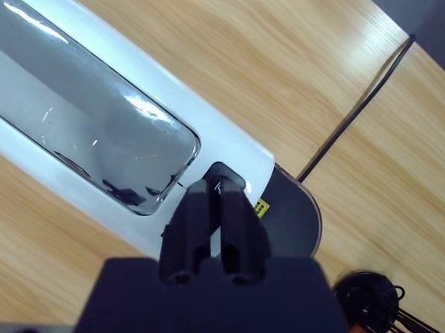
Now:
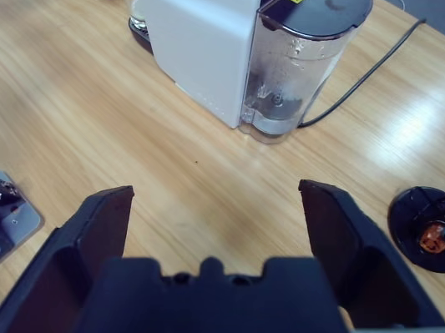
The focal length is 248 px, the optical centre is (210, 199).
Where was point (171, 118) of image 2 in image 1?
hidden
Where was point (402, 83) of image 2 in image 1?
[367, 147]
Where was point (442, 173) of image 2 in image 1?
[384, 252]
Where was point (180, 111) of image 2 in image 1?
hidden
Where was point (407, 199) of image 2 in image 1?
[346, 289]
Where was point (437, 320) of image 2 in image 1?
on the gripper
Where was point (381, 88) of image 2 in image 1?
[343, 157]
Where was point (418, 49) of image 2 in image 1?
[397, 91]
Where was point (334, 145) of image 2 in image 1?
hidden
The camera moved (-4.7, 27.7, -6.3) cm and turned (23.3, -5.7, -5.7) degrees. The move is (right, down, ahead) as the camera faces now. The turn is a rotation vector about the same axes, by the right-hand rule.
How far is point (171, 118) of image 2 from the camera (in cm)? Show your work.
In image 1: hidden, so can't triangulate
Depth by eye ≈ 37.0 cm
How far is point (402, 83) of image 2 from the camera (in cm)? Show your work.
In image 1: (367, 147)
Lens distortion: small
Without the rotation = (367, 147) rotated by (-23.3, 5.7, 5.7) degrees = (406, 268)
Disparity in y = 268 - 83 = 185 px
Pixels from centre = 268 - 199 = 69 px
Depth = (focal length × move down - pixels from centre × move ahead) / disparity = (248 × 27.7 - 69 × (-6.3)) / 185 = (6869.6 - (-434.7)) / 185 = 7304.3 / 185 = 39.5 cm
